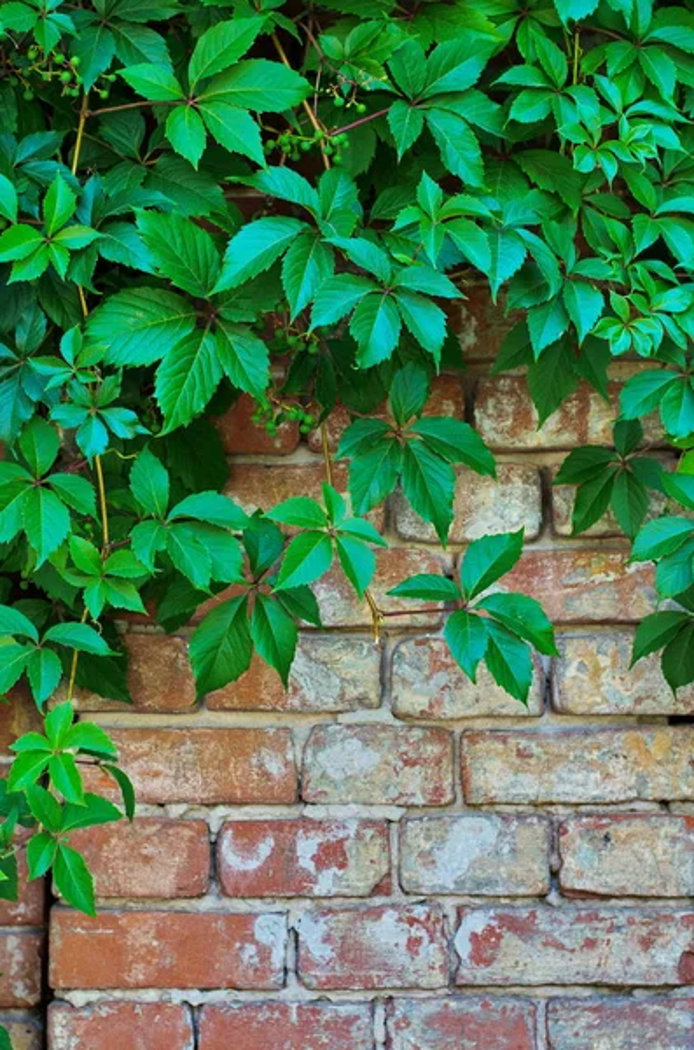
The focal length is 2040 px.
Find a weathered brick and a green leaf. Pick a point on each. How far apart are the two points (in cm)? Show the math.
Weathered brick: pixel (166, 951), depth: about 222.2 cm
Green leaf: pixel (138, 326), depth: about 202.0 cm
Difference in the image plane: about 66.0 cm
Depth difference = 222.2 - 202.0 = 20.2 cm
Total distance = sqrt(difference in the image plane^2 + depth difference^2) = sqrt(66.0^2 + 20.2^2) = 69.0 cm
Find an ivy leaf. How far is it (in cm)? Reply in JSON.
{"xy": [187, 378], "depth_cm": 200.2}
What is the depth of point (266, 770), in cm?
223.6
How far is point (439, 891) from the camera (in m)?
2.225
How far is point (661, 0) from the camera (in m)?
2.198
